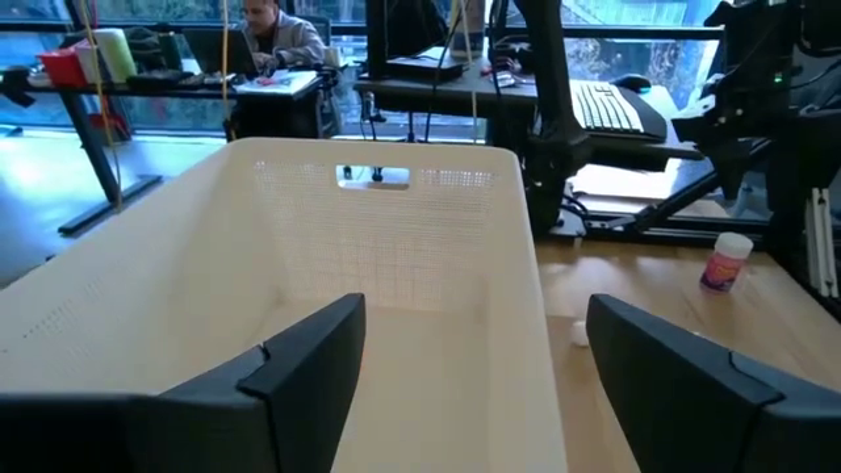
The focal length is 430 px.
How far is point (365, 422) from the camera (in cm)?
39.6
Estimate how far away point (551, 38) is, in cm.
58.0
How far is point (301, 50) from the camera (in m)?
2.146
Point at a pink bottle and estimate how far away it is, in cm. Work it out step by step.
Pixel: (733, 245)
Edges: (712, 289), (740, 233)
Size in pixels = √((740 − 712)² + (289 − 233)²) = 63 px
True size ≈ 8.1 cm
Distance = focal length × true size / size in pixels = 430 × 8.1 / 63 = 55.3 cm
